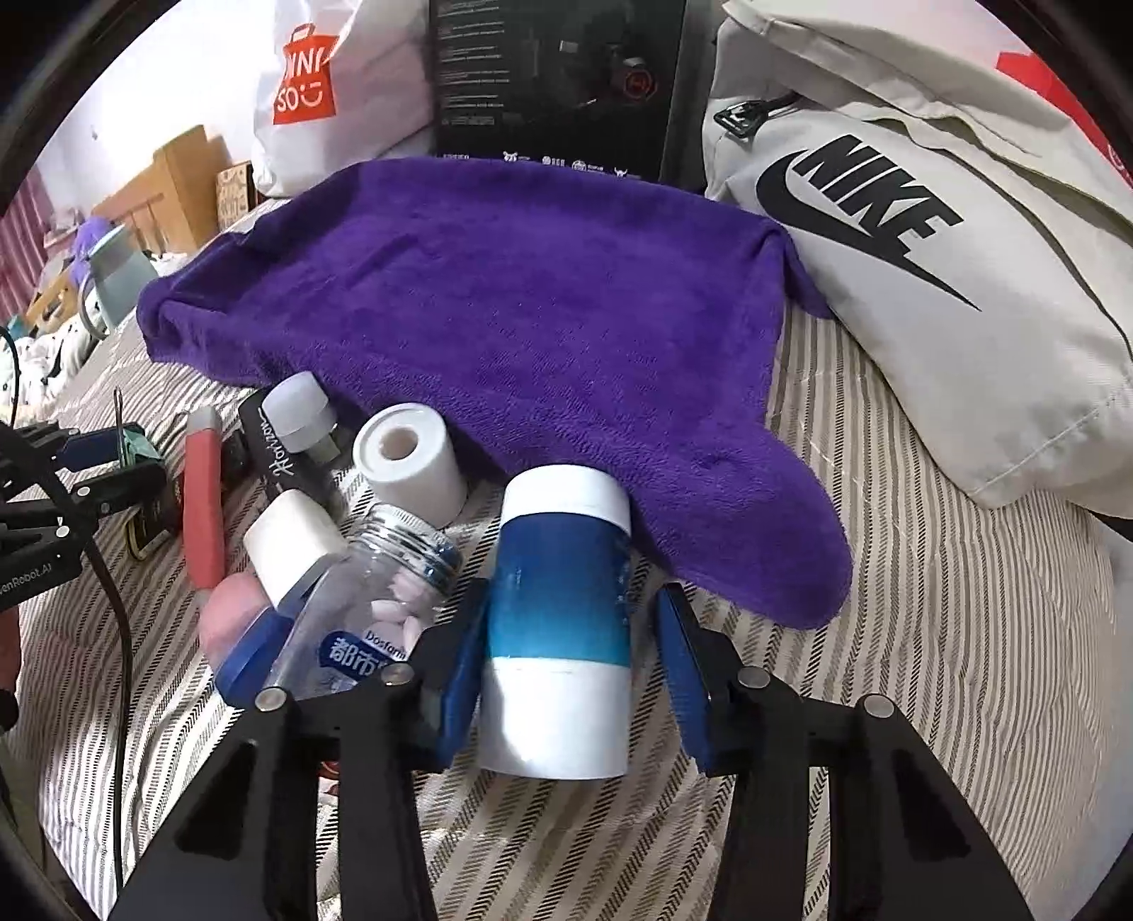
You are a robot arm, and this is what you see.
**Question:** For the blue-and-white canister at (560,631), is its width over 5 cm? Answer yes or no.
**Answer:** No

